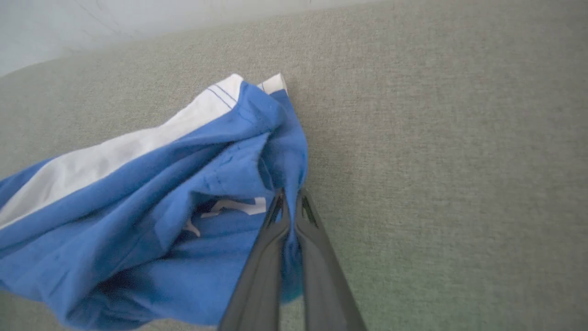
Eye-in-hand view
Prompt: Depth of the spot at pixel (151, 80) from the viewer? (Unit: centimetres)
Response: Somewhere near 22.3 cm.

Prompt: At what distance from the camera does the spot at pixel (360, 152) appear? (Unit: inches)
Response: 5.4 in from the camera.

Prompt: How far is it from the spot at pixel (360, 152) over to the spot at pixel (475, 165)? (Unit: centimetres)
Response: Around 6.1 cm, point to point.

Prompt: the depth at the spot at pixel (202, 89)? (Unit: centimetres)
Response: 19.5 cm or so.

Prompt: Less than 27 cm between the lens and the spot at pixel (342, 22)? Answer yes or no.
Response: yes

